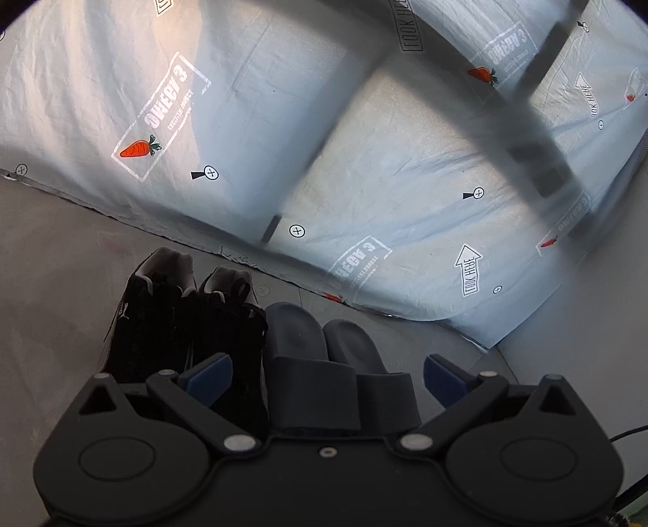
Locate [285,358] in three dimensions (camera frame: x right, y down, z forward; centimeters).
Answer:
(-5.0, 8.7, 33.3)

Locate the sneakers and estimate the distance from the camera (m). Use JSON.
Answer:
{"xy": [182, 324], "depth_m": 0.253}

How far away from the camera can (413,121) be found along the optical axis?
17.30 inches

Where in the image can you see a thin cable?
[627, 432]

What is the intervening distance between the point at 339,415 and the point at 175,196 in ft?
1.422

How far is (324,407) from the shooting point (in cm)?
30.1

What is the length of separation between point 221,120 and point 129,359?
1.170ft

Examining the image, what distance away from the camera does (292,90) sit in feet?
1.257

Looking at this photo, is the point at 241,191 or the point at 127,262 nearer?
the point at 127,262

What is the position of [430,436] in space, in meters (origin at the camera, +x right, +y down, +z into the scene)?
(0.023, 0.037, 0.062)

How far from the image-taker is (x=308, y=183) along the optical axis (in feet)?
1.606

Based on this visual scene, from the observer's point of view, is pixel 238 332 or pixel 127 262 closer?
pixel 238 332

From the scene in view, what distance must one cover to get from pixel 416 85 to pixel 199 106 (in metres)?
0.341

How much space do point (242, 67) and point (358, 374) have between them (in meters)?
0.459

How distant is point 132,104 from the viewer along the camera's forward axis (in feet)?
1.138

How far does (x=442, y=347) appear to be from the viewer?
2.311 ft

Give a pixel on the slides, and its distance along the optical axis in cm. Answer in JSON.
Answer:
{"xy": [316, 365], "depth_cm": 33.0}

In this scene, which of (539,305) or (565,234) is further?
(539,305)

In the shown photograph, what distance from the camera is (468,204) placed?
56.7cm

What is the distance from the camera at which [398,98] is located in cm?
41.3
